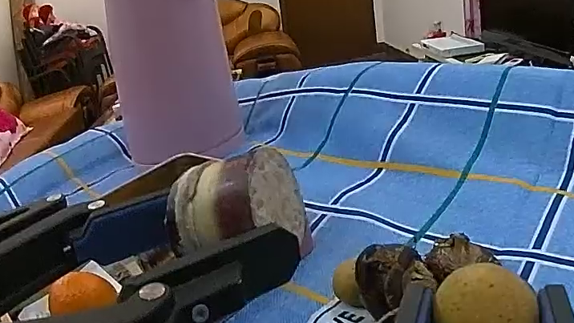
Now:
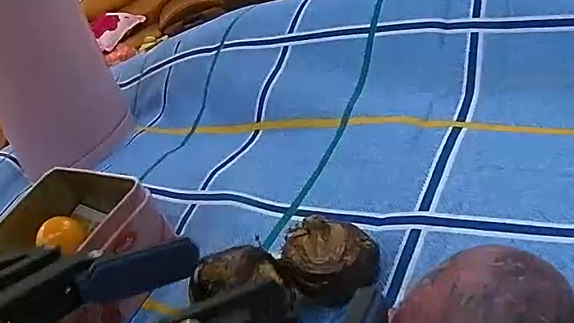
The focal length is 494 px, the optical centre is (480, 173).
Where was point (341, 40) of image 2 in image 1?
[464, 109]
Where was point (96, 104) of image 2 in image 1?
[219, 111]
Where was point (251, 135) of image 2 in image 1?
[374, 171]
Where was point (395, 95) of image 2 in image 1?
[508, 162]
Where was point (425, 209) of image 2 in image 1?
[537, 248]
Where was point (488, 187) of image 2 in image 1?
out of view
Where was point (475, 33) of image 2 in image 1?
out of view
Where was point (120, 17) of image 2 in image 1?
hidden
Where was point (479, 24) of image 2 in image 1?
out of view
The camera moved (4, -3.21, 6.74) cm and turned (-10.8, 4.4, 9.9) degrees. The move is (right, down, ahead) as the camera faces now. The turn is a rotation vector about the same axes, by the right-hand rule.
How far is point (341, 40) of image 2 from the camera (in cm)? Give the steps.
In image 1: (464, 109)
Lens distortion: too large to triangulate
Depth ~ 34.5 cm
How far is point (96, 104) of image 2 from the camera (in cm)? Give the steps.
In image 1: (219, 111)
Lens distortion: too large to triangulate
Depth ~ 35.6 cm
